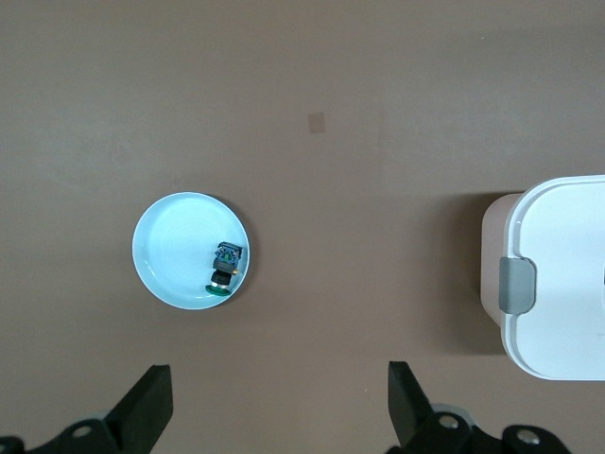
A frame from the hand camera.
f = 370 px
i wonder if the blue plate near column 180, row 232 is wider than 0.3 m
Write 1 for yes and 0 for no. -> 0
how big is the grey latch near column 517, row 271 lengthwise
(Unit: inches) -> I'd put the grey latch near column 517, row 271 at 2.5 in.
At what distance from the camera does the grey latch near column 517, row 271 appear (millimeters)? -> Estimated at 409 mm.
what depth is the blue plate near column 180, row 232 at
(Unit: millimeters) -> Roughly 578 mm.
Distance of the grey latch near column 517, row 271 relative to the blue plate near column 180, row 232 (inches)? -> It comes to 18.5 in.
